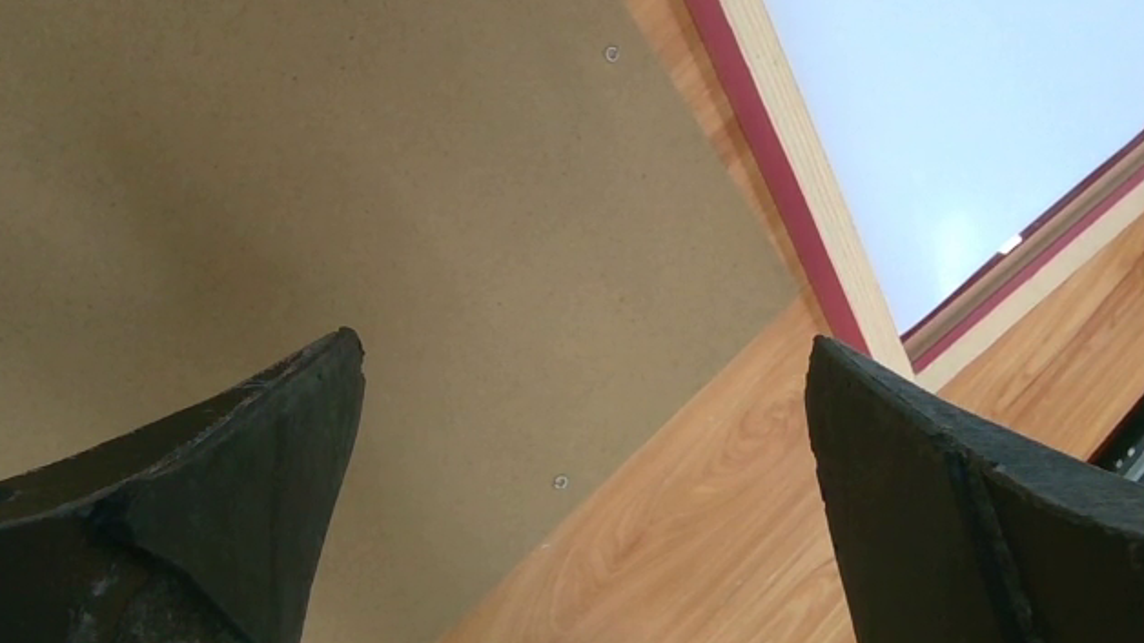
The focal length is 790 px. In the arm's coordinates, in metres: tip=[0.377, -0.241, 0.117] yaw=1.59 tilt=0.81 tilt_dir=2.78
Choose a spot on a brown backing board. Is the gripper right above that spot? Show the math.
Brown backing board: at (223, 113)
Spot straight below the gripper: (459, 266)
Gap right in the picture ≈ -0.064 m
Gap up in the picture ≈ 0.045 m
Picture right, in the arm's axes = (cos(yaw), sin(yaw)) = (cos(1.59), sin(1.59)) = (-0.019, 1.000)
Picture up, in the arm's axes = (-sin(yaw), cos(yaw)) = (-1.000, -0.019)
Move = gap right × picture right + gap up × picture up = -0.064 × (-0.019, 1.000) + 0.045 × (-1.000, -0.019) = (-0.044, -0.065) m
New position = tip + move = (0.377, -0.241) + (-0.044, -0.065) = (0.333, -0.306) m
Length of the move = √((-0.044)² + (-0.065)²) = 0.078 m
Lined up (within 0.02 m)? 0.078 ≥ 0.02, so no
